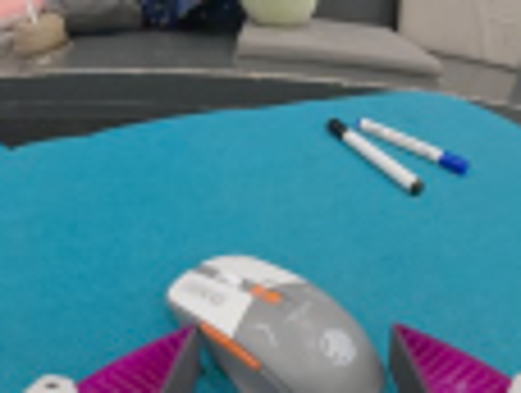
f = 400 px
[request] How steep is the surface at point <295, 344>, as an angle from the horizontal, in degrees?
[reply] 19°
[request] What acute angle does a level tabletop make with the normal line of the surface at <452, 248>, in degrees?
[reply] 90°
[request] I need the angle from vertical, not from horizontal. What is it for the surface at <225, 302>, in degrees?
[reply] 70°
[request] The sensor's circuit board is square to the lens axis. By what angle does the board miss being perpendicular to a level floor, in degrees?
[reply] 33°
